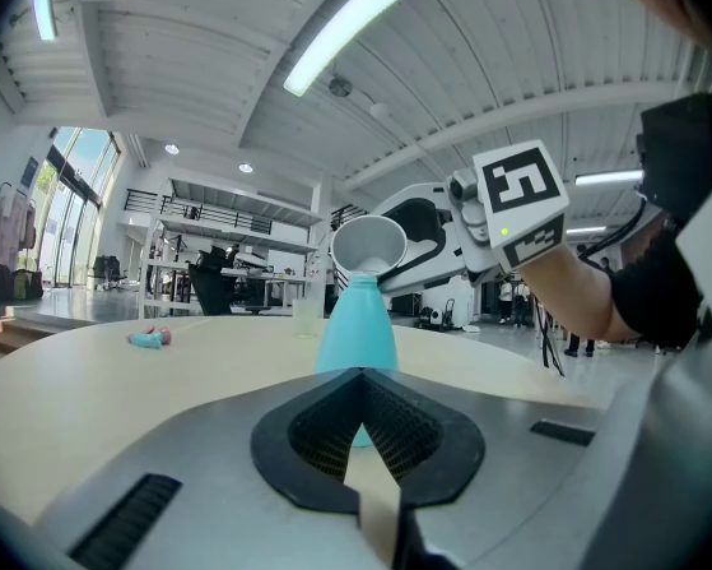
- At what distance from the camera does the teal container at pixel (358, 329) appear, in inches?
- 6 inches
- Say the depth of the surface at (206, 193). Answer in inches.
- 68 inches
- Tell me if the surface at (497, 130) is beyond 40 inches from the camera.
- yes
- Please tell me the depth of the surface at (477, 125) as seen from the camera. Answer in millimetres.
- 1564 millimetres
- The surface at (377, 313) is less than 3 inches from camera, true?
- no
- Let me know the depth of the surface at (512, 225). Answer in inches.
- 4 inches
